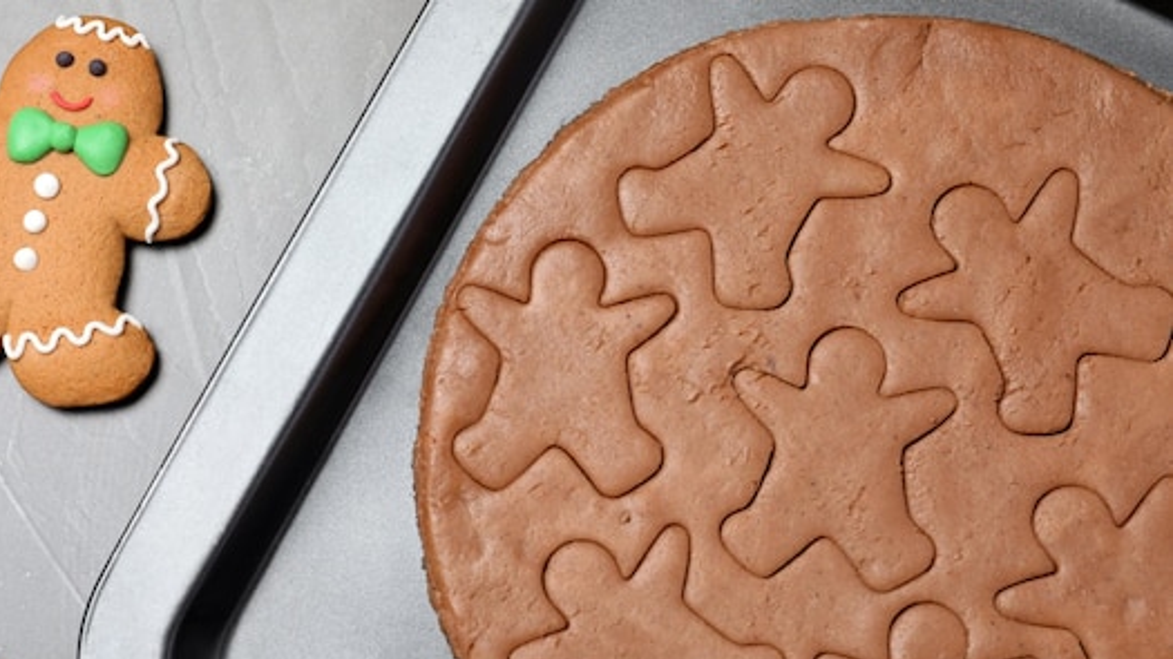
In the real scene, the spot at pixel <729, 606> and the green icing bow tie seen at <65, 139> are separated by 212 mm, point to point.
Going straight from the spot at pixel <304, 521> to the spot at pixel <626, 12> covers 158 mm.
The picture puts the green icing bow tie at a depth of 544 mm.
Judging by eye, the spot at pixel <304, 521> is 535 mm from the camera.
